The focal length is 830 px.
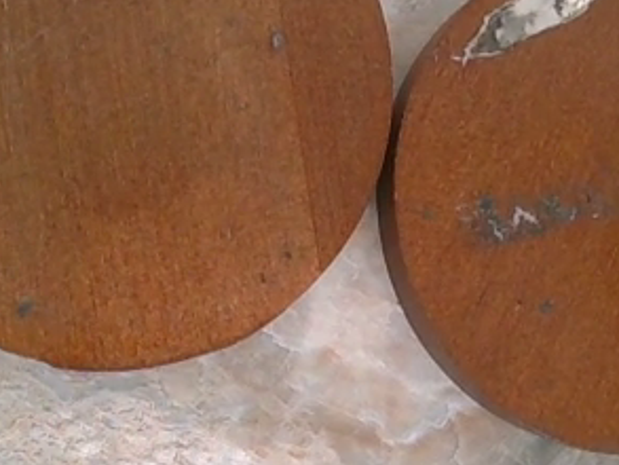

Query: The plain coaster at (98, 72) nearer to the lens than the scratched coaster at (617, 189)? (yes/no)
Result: Yes.
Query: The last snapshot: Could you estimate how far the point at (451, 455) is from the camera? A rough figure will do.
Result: 0.18 m.
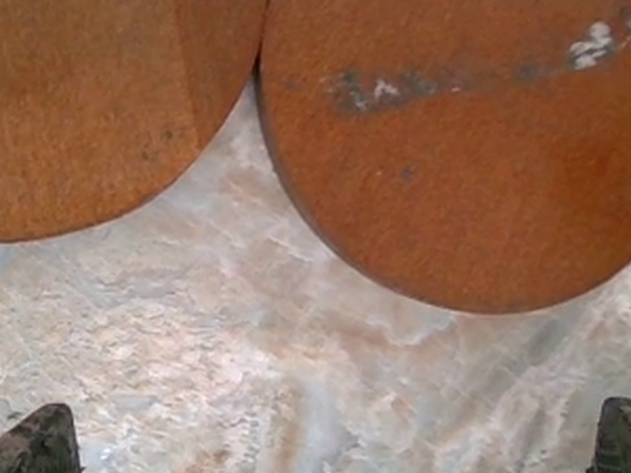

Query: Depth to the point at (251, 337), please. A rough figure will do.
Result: 0.19 m.
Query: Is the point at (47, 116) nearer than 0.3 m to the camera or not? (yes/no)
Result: Yes.
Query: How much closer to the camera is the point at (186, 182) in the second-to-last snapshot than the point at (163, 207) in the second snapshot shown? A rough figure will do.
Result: 0.03 m.
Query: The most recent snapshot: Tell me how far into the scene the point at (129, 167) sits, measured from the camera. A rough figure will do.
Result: 0.17 m.
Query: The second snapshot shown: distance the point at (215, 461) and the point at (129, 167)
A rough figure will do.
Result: 0.07 m.
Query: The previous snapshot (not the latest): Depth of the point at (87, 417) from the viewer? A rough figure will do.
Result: 0.16 m.
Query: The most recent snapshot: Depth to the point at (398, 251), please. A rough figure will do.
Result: 0.18 m.
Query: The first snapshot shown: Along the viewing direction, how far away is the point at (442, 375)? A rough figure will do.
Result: 0.18 m.
